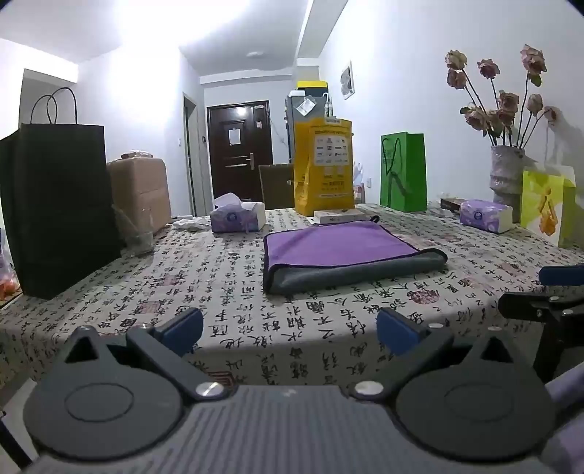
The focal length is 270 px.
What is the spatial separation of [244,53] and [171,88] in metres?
1.374

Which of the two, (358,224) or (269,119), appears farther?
(269,119)

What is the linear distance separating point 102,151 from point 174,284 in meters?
0.373

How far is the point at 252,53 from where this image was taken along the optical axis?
339.5cm

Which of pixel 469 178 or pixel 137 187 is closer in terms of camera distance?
pixel 137 187

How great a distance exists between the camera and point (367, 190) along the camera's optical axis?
2.341 meters

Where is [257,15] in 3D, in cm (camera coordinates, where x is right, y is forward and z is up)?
(-37.8, 229.4, 261.8)

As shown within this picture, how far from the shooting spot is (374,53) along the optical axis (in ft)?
5.314

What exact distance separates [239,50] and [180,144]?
1688 mm

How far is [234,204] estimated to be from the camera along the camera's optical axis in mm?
702

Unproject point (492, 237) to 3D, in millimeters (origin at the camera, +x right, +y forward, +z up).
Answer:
(481, 519, 13)

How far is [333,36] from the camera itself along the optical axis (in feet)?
8.227

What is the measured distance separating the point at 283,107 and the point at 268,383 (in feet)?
16.598

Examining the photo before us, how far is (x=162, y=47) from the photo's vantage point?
2.371 m

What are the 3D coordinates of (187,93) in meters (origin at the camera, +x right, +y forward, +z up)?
(-1.540, 3.429, 2.242)

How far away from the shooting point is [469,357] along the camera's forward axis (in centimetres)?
6.3

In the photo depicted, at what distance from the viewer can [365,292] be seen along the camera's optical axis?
0.354 metres

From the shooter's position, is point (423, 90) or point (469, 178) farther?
point (423, 90)

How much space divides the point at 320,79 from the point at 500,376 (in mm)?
4217

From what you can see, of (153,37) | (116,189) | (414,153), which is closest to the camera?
(116,189)

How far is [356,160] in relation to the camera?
2541 millimetres

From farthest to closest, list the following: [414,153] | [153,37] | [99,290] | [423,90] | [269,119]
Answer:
1. [269,119]
2. [153,37]
3. [423,90]
4. [414,153]
5. [99,290]

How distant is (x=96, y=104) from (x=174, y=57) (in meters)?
1.187
